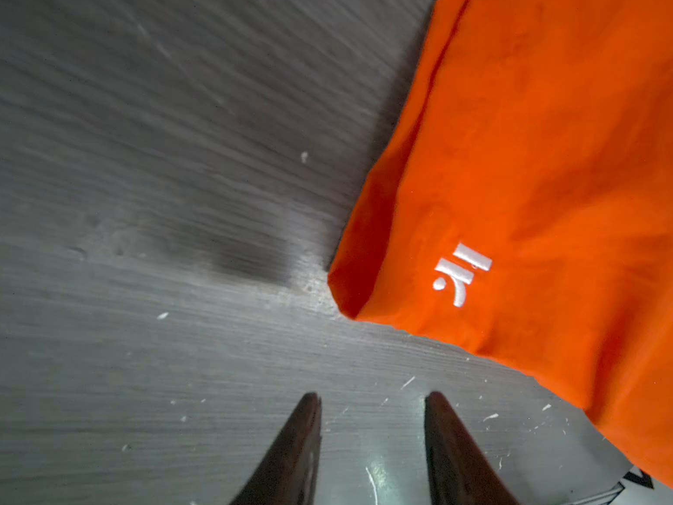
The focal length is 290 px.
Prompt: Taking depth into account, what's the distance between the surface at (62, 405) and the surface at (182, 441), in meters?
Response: 0.047 m

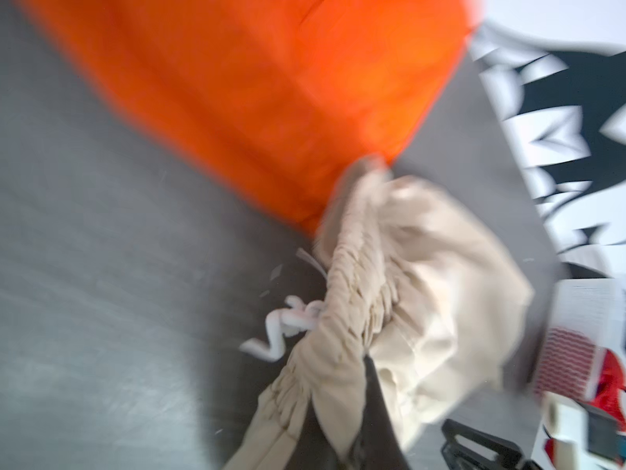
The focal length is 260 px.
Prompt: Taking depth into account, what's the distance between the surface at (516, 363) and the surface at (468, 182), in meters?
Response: 0.416 m

